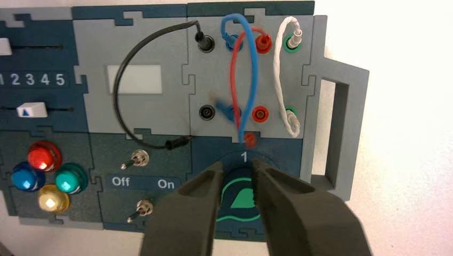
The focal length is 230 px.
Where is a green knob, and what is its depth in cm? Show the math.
Location: (71, 178)
Opposite edges: (71, 163), (71, 193)
Span in the image = 193 - 163 = 30 px
Actual span ≈ 2.9 cm
Depth = focal length · actual span / span in the image = 230 · 2.9 / 30 = 22.2 cm
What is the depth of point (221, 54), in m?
0.183
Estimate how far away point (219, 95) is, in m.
0.191
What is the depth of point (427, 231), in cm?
29.5
